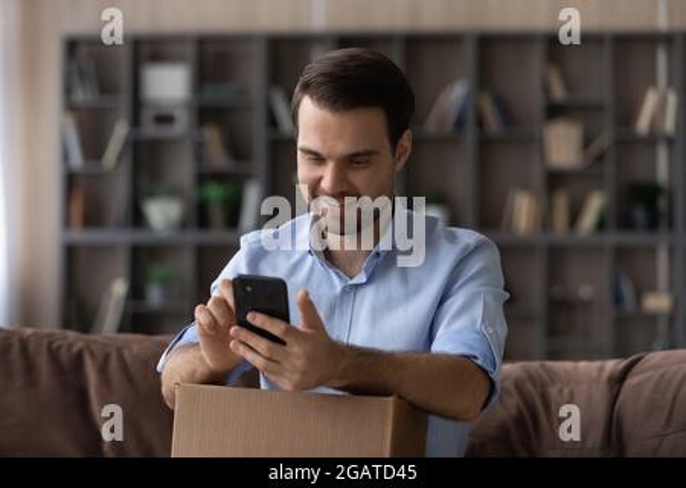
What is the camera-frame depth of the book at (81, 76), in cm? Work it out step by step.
Edge pixels: (83, 57), (83, 101)
Real size parallel to the image plane ≈ 24.9 cm
Size in pixels = 101 - 57 = 44 px
Focal length ≈ 2150 px
Distance from the camera = focal length × real size / size in pixels = 2150 × 24.9 / 44 = 1216.7 cm
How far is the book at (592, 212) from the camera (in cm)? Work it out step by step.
Edge pixels: (601, 190), (582, 235)
Real size parallel to the image plane ≈ 26.9 cm
Size in pixels = √((601 - 582)² + (235 - 190)²) = 49 px
Distance from the camera = focal length × real size / size in pixels = 2150 × 26.9 / 49 = 1180.3 cm
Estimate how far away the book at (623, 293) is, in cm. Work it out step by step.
Edge pixels: (620, 269), (626, 312)
Real size parallel to the image plane ≈ 24.0 cm
Size in pixels = √((626 - 620)² + (312 - 269)²) = 43 px
Distance from the camera = focal length × real size / size in pixels = 2150 × 24.0 / 43 = 1200.0 cm
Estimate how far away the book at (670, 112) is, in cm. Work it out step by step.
Edge pixels: (672, 88), (668, 136)
Real size parallel to the image plane ≈ 26.2 cm
Size in pixels = √((672 - 668)² + (136 - 88)²) = 48 px
Distance from the camera = focal length × real size / size in pixels = 2150 × 26.2 / 48 = 1173.5 cm
